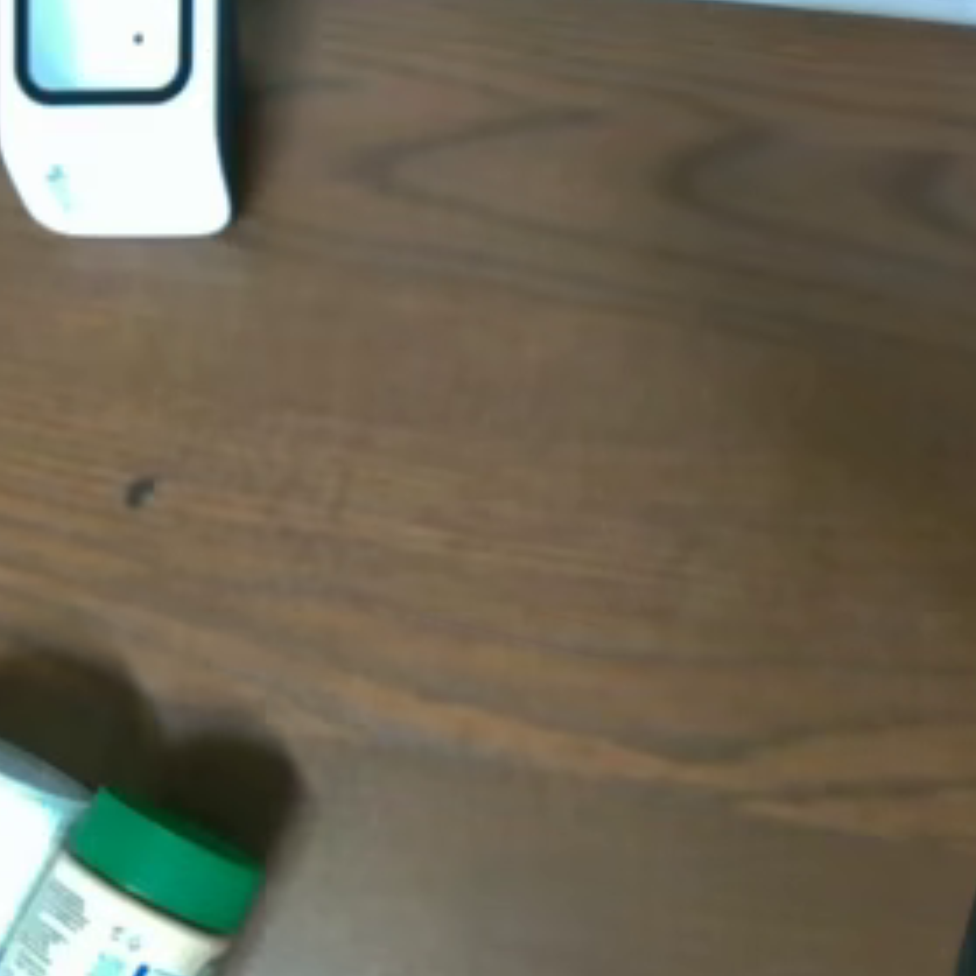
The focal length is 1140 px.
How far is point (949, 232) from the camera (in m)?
0.47
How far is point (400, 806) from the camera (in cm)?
43.3
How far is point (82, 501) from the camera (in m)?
0.47
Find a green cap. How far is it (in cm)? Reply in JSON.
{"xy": [162, 862], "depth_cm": 37.1}
